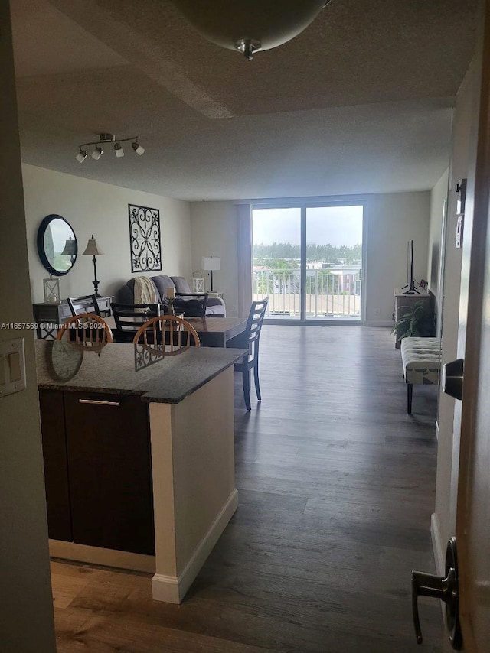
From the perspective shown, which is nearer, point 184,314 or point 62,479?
point 62,479

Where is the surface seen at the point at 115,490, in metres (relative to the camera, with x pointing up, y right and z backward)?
(-0.70, -0.55, -2.05)

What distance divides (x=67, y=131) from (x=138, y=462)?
3.06 metres

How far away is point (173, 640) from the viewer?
5.74ft

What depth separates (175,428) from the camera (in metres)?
1.90

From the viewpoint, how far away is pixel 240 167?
5715mm

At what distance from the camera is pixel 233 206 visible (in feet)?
30.8

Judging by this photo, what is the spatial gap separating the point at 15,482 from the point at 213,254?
8.86 metres

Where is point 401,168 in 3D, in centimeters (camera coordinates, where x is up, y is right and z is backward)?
(194, 192, -591)

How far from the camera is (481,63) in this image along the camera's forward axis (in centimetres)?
61

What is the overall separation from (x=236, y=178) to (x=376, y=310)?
12.6 feet

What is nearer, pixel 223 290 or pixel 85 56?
pixel 85 56

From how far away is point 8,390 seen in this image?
102 cm

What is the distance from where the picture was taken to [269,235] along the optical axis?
9.38 meters

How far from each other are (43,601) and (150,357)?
1519 millimetres

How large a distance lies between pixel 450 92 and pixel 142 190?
6404mm

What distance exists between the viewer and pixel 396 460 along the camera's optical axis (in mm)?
3191

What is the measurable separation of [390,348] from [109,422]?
5.54 m

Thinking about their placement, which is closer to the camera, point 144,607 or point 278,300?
point 144,607

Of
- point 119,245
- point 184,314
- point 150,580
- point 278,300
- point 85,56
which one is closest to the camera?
point 150,580

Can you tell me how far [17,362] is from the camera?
1.05 metres

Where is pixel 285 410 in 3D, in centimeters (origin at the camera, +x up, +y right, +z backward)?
(-74, 35, -423)

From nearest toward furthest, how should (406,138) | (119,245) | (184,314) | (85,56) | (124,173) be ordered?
1. (85,56)
2. (406,138)
3. (184,314)
4. (124,173)
5. (119,245)
